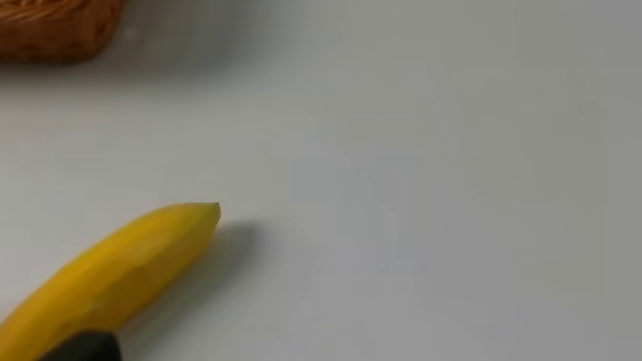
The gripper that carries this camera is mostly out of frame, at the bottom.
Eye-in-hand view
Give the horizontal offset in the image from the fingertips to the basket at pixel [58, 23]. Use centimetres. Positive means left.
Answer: +20.2
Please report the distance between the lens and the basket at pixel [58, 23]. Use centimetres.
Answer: 47.1
